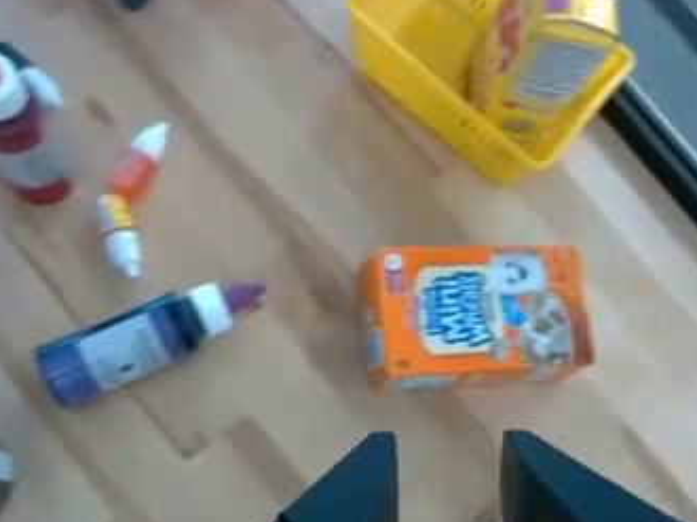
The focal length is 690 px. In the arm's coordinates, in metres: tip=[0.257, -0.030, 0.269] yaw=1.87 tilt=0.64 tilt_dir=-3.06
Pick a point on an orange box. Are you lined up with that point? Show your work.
Orange box: at (474, 309)
Going straight down, the gripper lands at: (337, 512)
Offset right in the image ≈ 0.070 m
Offset up in the image ≈ 0.108 m
Image right, in the arm's axes = (cos(yaw), sin(yaw)) = (cos(1.87), sin(1.87)) = (-0.295, 0.956)
Image up, in the arm's axes = (-sin(yaw), cos(yaw)) = (-0.956, -0.295)
Move = offset right × image right + offset up × image up = 0.070 × (-0.295, 0.956) + 0.108 × (-0.956, -0.295) = (-0.124, 0.035) m
New position = tip + move = (0.257, -0.030) + (-0.124, 0.035) = (0.133, 0.005) m
Distance to move = √((-0.124)² + 0.035²) = 0.129 m
Lined up (within 0.02 m)? 0.129 ≥ 0.02, so no
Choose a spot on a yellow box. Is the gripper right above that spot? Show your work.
Yellow box: at (550, 41)
Going straight down, the gripper lands at: (337, 512)
Offset right in the image ≈ 0.092 m
Offset up in the image ≈ 0.225 m
Image right, in the arm's axes = (cos(yaw), sin(yaw)) = (cos(1.87), sin(1.87)) = (-0.295, 0.956)
Image up, in the arm's axes = (-sin(yaw), cos(yaw)) = (-0.956, -0.295)
Move = offset right × image right + offset up × image up = 0.092 × (-0.295, 0.956) + 0.225 × (-0.956, -0.295) = (-0.242, 0.022) m
New position = tip + move = (0.257, -0.030) + (-0.242, 0.022) = (0.015, -0.008) m
Distance to move = √((-0.242)² + 0.022²) = 0.243 m
Lined up (within 0.02 m)? 0.243 ≥ 0.02, so no
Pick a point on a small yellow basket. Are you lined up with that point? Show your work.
Small yellow basket: at (423, 15)
Going straight down, the gripper lands at: (337, 512)
Offset right in the image ≈ 0.050 m
Offset up in the image ≈ 0.326 m
Image right, in the arm's axes = (cos(yaw), sin(yaw)) = (cos(1.87), sin(1.87)) = (-0.295, 0.956)
Image up, in the arm's axes = (-sin(yaw), cos(yaw)) = (-0.956, -0.295)
Move = offset right × image right + offset up × image up = 0.050 × (-0.295, 0.956) + 0.326 × (-0.956, -0.295) = (-0.326, -0.048) m
New position = tip + move = (0.257, -0.030) + (-0.326, -0.048) = (-0.069, -0.078) m
Distance to move = √((-0.326)² + (-0.048)²) = 0.330 m
Lined up (within 0.02 m)? 0.330 ≥ 0.02, so no
